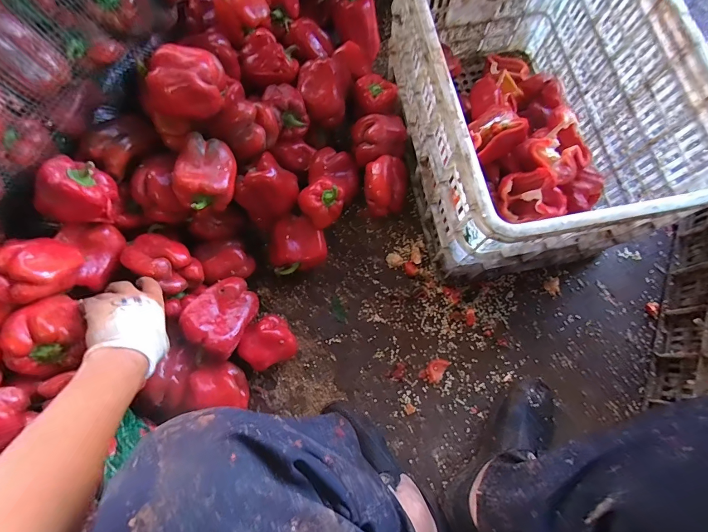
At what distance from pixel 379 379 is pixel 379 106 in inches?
19.78

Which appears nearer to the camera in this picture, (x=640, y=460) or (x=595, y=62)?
(x=640, y=460)

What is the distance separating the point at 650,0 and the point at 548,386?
58.5 centimetres

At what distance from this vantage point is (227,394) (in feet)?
1.799

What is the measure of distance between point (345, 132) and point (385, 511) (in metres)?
0.656

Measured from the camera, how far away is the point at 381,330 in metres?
0.649

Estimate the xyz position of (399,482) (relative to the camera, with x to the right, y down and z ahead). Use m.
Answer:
(0.065, 0.309, 0.507)

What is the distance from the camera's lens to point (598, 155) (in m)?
0.617

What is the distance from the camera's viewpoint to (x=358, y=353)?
640 mm

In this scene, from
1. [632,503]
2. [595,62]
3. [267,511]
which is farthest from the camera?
[595,62]

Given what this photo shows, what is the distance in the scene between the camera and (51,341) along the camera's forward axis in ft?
1.462

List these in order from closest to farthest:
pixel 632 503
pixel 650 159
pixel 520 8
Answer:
1. pixel 632 503
2. pixel 650 159
3. pixel 520 8

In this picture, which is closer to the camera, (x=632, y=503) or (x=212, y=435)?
(x=212, y=435)

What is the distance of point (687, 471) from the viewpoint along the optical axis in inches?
13.36

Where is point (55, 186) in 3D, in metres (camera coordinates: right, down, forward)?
(-0.399, -0.106, 0.475)

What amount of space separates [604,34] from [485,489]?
0.711 metres

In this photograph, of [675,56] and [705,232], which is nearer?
[675,56]

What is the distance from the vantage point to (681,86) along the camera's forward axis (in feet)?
1.512

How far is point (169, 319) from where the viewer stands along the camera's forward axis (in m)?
0.556

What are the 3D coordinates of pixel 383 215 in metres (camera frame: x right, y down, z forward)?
(0.054, -0.093, 0.661)

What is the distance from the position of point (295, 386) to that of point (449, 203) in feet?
1.325

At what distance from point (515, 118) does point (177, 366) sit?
65.1cm

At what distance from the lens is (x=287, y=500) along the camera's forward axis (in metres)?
0.227
